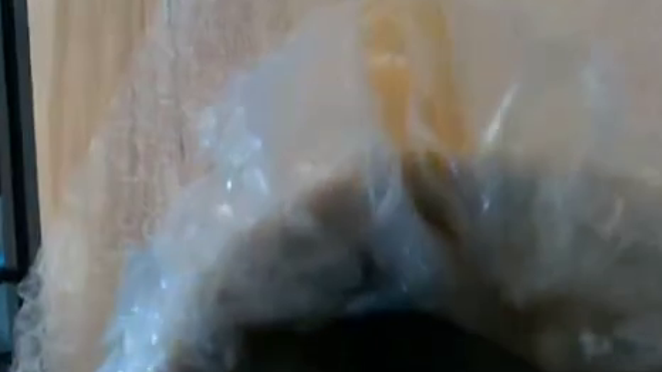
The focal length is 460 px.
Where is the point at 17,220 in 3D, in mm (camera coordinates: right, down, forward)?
(-120, 13, 171)

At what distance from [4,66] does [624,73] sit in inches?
8.18

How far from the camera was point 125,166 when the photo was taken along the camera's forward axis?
0.16 metres

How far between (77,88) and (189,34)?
4.7 cm

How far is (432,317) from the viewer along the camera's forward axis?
7.4cm

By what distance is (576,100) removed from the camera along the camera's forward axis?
12.9cm

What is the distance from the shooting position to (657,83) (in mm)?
130

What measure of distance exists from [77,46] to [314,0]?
87 millimetres

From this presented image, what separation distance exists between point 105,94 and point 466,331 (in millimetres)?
145

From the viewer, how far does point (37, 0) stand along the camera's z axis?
0.535 feet

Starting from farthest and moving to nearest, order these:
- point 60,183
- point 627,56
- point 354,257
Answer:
1. point 60,183
2. point 627,56
3. point 354,257

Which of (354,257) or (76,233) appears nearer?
(354,257)

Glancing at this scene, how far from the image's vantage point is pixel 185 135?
0.15m

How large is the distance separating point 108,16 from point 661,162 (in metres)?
0.18

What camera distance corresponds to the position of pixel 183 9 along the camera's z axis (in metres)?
0.15

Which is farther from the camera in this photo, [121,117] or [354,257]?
[121,117]

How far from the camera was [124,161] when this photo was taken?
158 millimetres

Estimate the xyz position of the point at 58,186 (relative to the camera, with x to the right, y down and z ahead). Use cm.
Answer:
(-9.9, 0.0, 16.3)

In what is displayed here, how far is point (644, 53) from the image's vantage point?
5.16 inches

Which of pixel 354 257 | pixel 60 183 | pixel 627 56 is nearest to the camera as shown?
pixel 354 257

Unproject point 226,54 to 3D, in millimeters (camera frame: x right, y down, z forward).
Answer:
(-34, -43, 151)

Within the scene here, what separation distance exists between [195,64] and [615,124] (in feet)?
0.42
